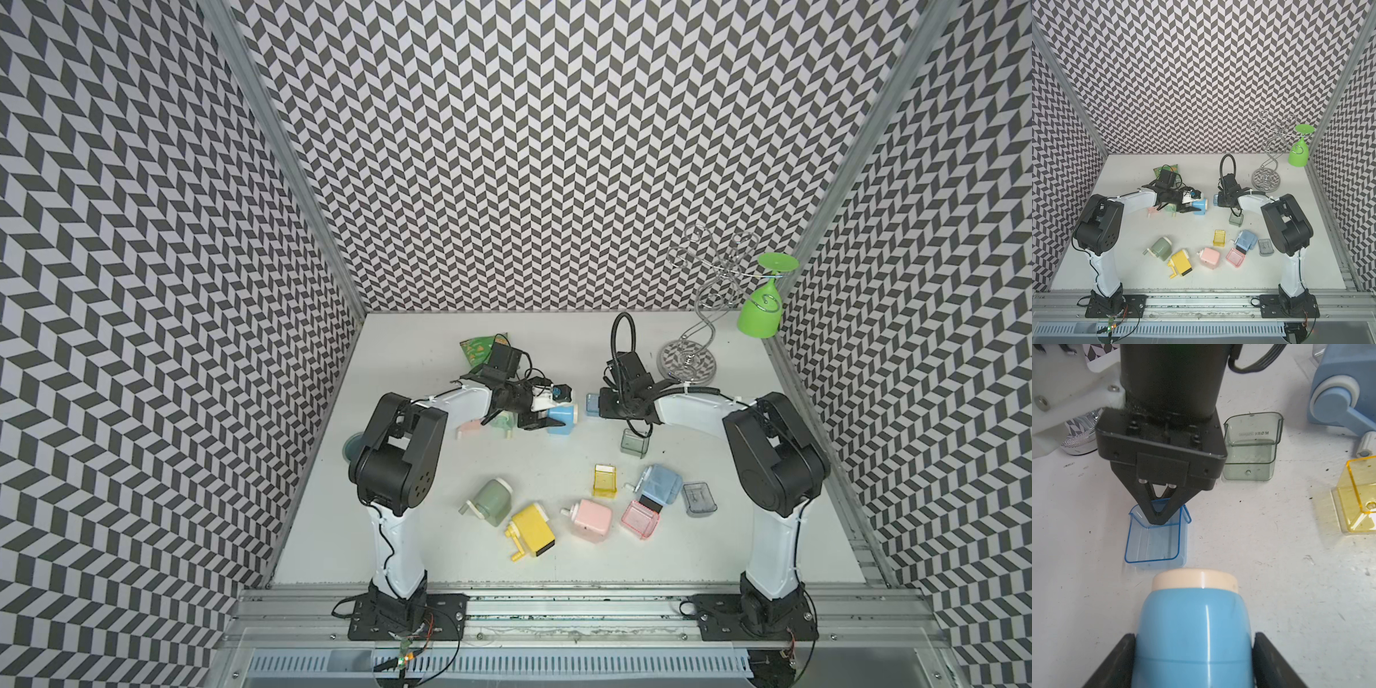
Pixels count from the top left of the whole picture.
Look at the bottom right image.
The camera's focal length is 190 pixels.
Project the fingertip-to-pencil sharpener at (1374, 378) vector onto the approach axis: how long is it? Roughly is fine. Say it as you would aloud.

five inches

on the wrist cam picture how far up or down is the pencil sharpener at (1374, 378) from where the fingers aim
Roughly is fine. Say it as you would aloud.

five inches up

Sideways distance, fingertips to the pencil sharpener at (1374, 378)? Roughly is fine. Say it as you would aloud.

six inches to the right

